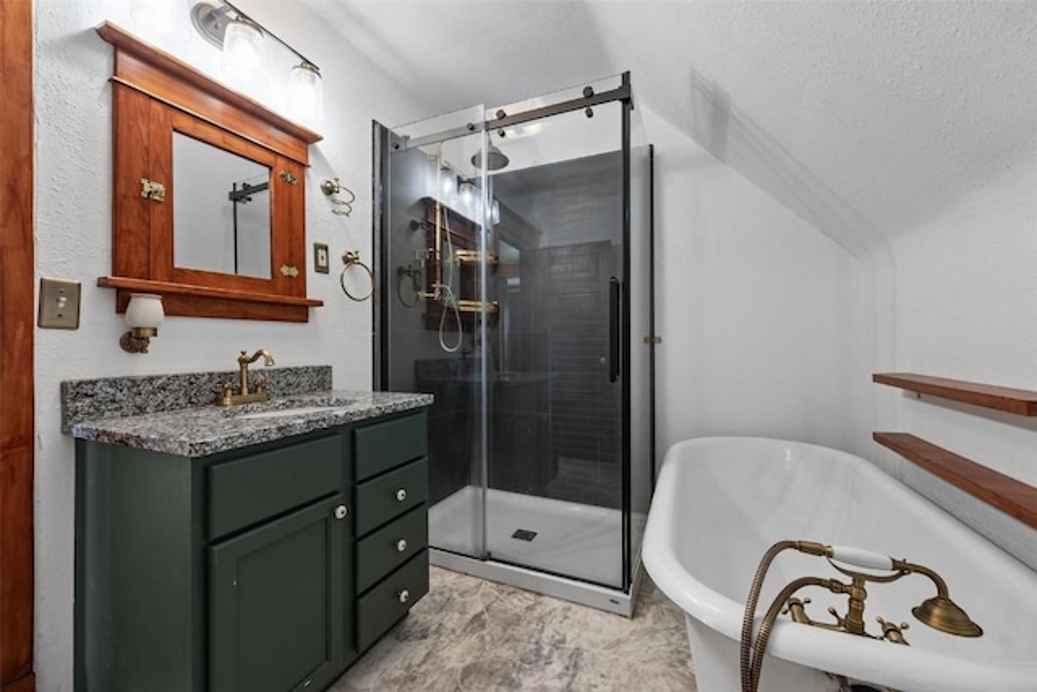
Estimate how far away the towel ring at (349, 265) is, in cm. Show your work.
Edges: (357, 250), (357, 302)
Actual size ≈ 24.2 cm
Size in the image = 302 - 250 = 52 px
Focal length ≈ 430 px
Distance from the camera = focal length · actual size / size in the image = 430 · 24.2 / 52 = 200.1 cm
